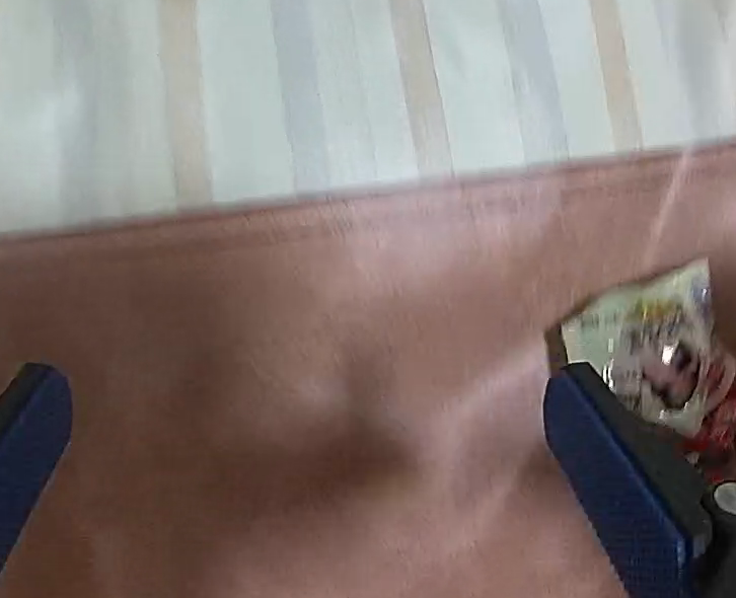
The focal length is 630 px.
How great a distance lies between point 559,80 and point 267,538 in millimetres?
186

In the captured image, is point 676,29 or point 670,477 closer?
point 670,477

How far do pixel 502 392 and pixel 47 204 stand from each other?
0.539ft

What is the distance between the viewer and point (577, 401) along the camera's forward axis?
0.344ft

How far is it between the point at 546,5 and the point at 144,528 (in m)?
0.23

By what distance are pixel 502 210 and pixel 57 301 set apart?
6.02 inches

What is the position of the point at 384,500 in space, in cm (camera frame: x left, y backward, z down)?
(-0.7, -20.9, 7.0)

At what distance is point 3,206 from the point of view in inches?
7.19

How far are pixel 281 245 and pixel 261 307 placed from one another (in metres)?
0.02

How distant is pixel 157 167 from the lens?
0.19 m

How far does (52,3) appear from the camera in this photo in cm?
18.0

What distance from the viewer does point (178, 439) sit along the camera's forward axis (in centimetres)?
20.1

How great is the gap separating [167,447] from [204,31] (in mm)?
140

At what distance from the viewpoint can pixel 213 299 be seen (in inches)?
7.84

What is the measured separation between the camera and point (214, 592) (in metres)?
0.21

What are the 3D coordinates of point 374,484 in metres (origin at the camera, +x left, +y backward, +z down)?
(-0.003, -0.208, 0.064)

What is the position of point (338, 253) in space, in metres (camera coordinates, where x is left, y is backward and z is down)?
(0.010, -0.200, -0.014)

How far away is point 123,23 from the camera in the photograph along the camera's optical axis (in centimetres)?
18.2

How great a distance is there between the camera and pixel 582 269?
20.8cm

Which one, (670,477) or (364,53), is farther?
(364,53)
